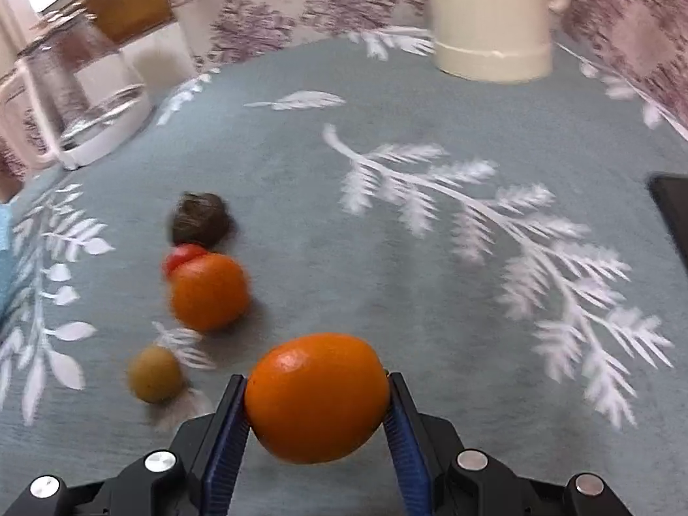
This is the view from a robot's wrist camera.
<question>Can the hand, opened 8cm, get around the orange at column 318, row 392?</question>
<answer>Yes</answer>
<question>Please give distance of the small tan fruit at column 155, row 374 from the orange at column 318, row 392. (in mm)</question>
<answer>Straight line: 101mm.</answer>
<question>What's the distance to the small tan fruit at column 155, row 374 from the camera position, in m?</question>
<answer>That's 0.166m.</answer>
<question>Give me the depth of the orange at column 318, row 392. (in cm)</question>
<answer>Somewhere near 9.7cm.</answer>
